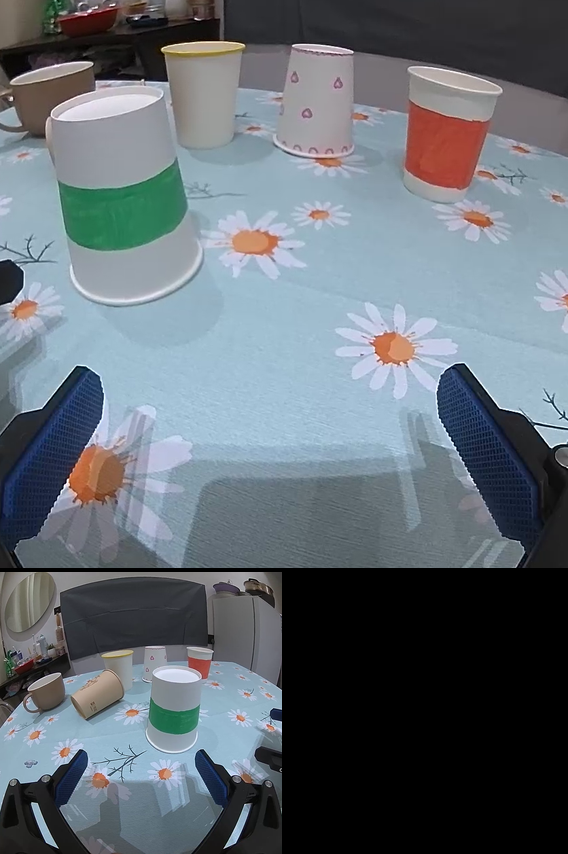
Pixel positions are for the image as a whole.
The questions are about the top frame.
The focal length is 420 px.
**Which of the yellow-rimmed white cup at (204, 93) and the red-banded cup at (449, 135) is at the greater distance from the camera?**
The yellow-rimmed white cup.

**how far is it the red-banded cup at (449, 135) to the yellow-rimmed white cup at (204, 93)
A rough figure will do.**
197 mm.

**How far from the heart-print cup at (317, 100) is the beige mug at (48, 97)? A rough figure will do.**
272 mm.

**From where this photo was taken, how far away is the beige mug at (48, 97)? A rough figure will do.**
370 mm.

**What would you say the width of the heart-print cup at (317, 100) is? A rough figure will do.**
61 mm.

